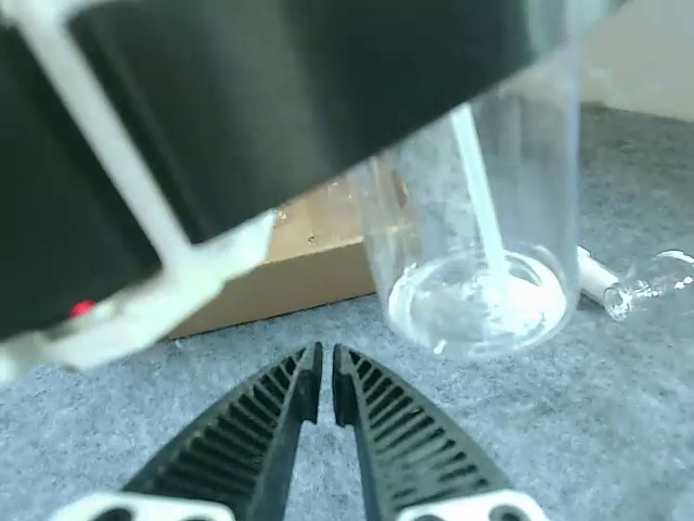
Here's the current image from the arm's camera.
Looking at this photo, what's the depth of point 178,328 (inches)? Close to 10.8 in.
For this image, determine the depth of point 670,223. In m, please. It's 0.299 m away.
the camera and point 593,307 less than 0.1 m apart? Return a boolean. false
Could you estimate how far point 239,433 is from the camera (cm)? I'd estimate 9.4 cm.
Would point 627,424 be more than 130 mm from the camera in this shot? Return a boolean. true
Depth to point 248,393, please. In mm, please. It's roughly 104 mm from the lens.
